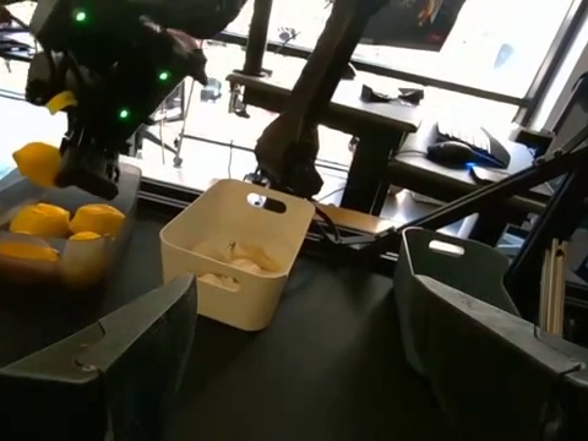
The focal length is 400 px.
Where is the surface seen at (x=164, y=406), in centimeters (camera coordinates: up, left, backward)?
(-3.9, 2.7, -8.1)

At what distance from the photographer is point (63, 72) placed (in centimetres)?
34.2

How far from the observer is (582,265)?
95.29 inches

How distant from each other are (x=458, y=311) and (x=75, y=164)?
37.6 centimetres

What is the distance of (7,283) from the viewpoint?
0.382 meters

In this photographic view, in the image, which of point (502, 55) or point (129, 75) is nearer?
point (129, 75)

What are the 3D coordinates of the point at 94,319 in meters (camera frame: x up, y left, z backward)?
(-0.098, 0.197, -0.378)

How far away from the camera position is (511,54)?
303.5cm

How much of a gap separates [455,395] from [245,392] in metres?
0.295

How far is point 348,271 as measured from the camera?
55.6cm

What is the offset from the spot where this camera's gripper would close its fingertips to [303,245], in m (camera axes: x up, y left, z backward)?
(-0.016, -0.009, -0.470)

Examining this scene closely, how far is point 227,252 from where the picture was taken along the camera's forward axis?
51.2 centimetres

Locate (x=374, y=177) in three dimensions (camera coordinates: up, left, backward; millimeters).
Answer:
(96, -175, -893)

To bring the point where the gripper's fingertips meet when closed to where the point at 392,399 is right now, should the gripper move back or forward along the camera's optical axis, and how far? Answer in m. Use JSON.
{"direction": "forward", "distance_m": 0.269}

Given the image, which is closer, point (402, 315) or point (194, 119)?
point (402, 315)

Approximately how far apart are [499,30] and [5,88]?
3.871 meters

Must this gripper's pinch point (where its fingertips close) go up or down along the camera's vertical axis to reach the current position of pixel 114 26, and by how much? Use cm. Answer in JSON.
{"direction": "up", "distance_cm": 18.1}

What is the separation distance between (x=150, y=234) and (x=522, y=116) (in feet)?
10.825

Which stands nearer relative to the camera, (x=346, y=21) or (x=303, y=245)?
(x=346, y=21)

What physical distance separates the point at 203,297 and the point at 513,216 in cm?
69.0

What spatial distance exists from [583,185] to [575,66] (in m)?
2.717

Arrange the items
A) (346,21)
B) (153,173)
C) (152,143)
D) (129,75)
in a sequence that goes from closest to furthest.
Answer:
(129,75) < (346,21) < (153,173) < (152,143)

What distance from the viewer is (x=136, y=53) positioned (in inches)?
13.49

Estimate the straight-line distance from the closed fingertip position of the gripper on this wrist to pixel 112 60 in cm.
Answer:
32.6

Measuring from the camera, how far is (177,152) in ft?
8.752

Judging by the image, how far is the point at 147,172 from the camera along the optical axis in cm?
65.7

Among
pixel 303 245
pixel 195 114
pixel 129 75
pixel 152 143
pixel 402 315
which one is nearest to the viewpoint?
pixel 129 75
